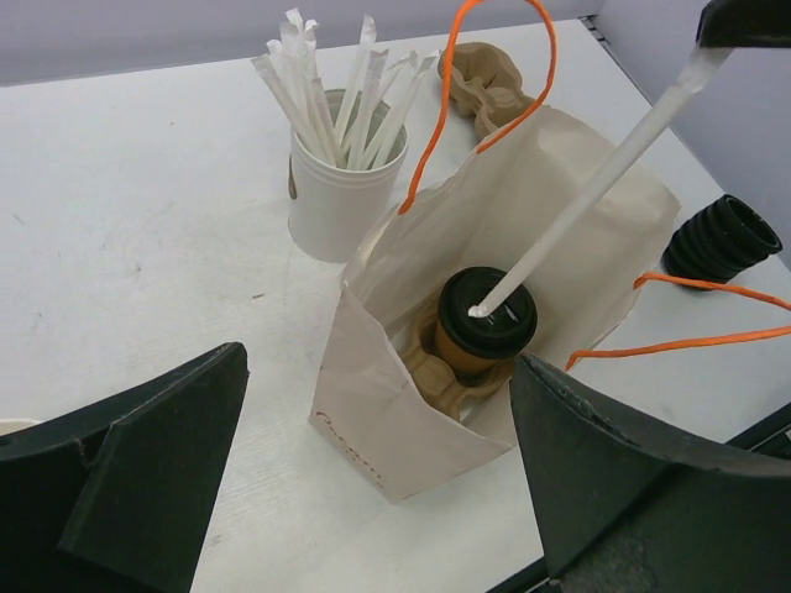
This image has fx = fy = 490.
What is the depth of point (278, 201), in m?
0.569
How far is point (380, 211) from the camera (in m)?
0.503
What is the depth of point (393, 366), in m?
0.239
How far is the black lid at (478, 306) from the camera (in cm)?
42.1
